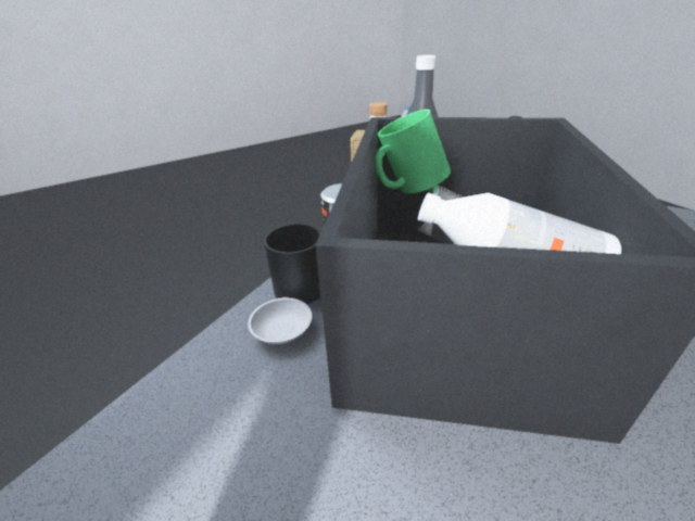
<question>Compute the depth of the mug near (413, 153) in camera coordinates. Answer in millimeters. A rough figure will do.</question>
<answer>That's 538mm.</answer>
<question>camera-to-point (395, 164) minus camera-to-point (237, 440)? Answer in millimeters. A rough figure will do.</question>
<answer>Around 160mm deeper.</answer>
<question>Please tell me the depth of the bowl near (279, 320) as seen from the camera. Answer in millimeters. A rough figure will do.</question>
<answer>It's about 546mm away.</answer>
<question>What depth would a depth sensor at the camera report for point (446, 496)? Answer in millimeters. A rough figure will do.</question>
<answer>I'd say 350mm.</answer>
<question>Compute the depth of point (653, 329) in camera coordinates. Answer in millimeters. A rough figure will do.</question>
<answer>Approximately 298mm.</answer>
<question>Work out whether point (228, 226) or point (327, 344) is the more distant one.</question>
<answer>Point (228, 226), I'd say.</answer>
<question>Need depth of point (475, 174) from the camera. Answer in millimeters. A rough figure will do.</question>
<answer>641mm, roughly.</answer>
